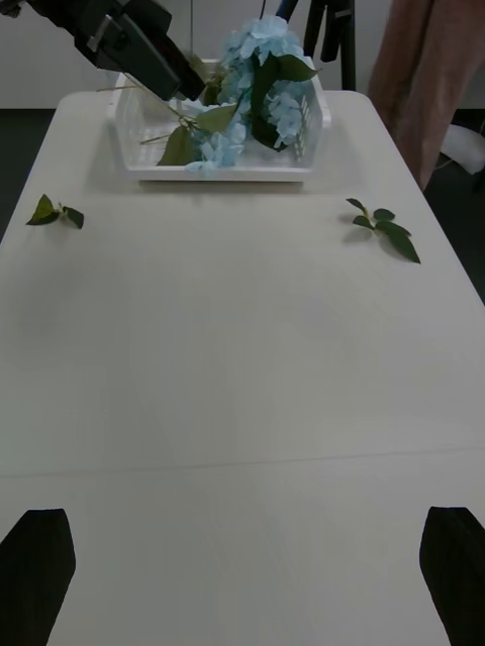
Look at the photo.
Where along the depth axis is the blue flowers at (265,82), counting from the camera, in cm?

The depth is 68.0 cm.

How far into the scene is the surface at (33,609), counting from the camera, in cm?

I'd estimate 8.2 cm.

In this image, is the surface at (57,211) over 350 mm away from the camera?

yes

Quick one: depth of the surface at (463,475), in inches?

It's about 16.9 in away.

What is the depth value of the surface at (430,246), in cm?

The camera is 64.7 cm from the surface at (430,246).

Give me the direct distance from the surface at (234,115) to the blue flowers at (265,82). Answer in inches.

Roughly 3.3 in.

